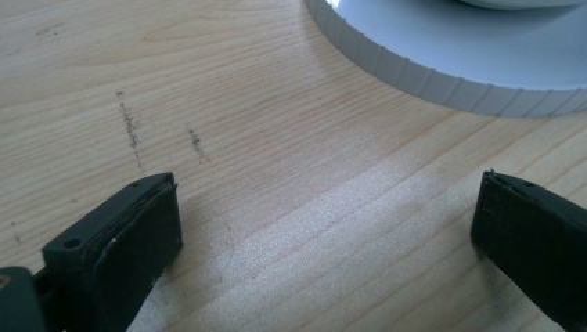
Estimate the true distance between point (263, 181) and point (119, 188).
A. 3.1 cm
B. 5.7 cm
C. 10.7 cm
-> B.
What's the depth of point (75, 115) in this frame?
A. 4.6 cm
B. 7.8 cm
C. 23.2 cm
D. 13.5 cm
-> D.
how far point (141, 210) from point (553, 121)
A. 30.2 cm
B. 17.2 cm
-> B.
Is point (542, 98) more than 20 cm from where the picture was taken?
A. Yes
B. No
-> B.
